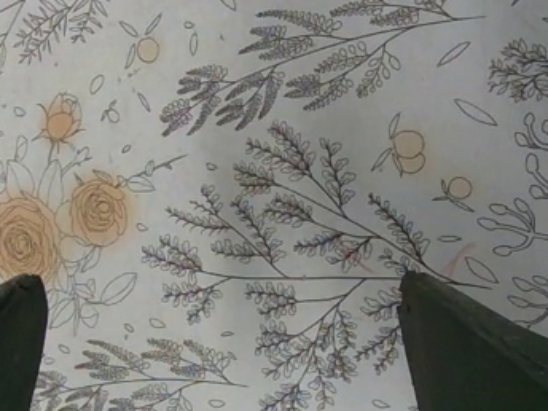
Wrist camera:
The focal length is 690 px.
Between point (512, 333) and point (233, 13), which is nearer the lens?
point (512, 333)
What distance is point (156, 35) from the camera at, in m? A rough figure will do.
around 0.25 metres
How far is point (448, 255) to point (392, 405), in m? A rough figure will do.
around 0.05 metres
Distance of point (392, 405) from the lens, in m? A rough figure will do.
around 0.23 metres
